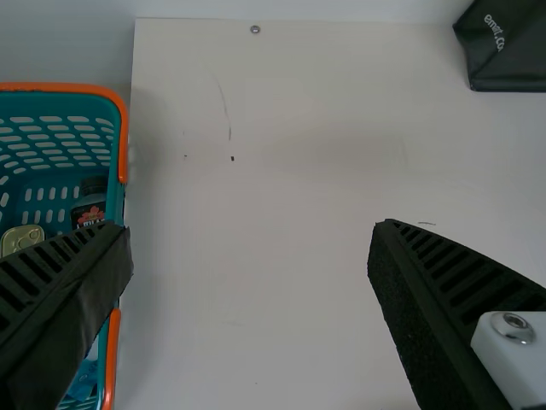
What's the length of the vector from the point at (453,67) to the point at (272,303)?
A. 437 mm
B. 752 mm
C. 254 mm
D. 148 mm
A
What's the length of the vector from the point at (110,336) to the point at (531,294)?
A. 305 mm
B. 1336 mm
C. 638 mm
A
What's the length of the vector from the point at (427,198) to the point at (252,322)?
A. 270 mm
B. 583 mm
A
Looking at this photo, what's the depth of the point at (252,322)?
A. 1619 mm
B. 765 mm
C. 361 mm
C
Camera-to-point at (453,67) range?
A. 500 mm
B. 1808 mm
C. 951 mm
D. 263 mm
A
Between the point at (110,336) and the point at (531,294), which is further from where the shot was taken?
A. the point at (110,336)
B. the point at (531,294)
A
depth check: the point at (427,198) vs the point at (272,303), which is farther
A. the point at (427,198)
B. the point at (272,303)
A
